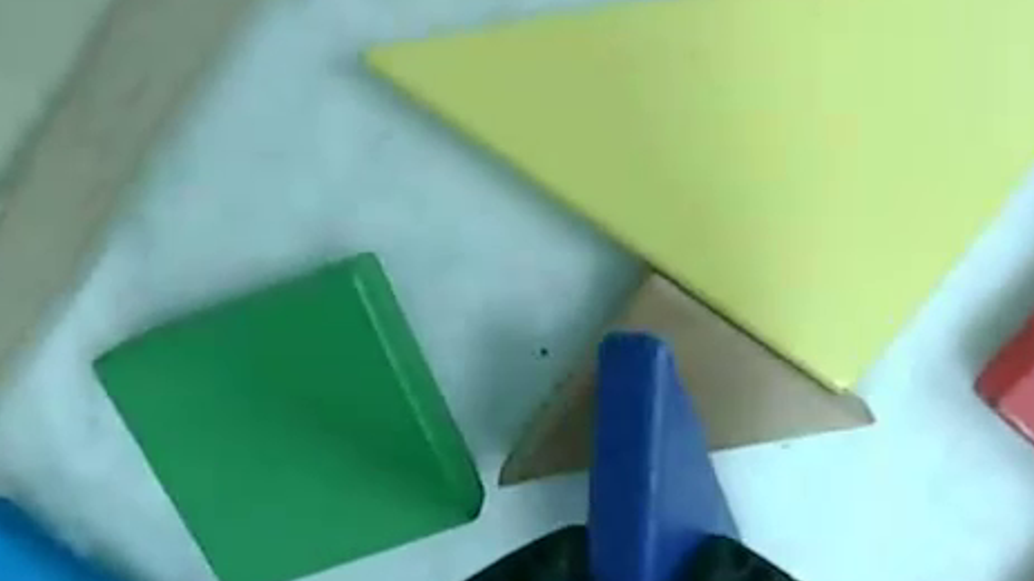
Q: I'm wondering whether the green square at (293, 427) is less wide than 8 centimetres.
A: Yes.
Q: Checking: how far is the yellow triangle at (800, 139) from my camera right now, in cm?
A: It's roughly 11.3 centimetres from the lens.
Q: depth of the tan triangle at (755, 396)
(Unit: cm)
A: Approximately 12.3 centimetres.
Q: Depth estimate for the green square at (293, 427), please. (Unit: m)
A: 0.120 metres or so.
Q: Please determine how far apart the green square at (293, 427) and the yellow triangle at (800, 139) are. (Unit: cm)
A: About 6.7 centimetres, straight-line.
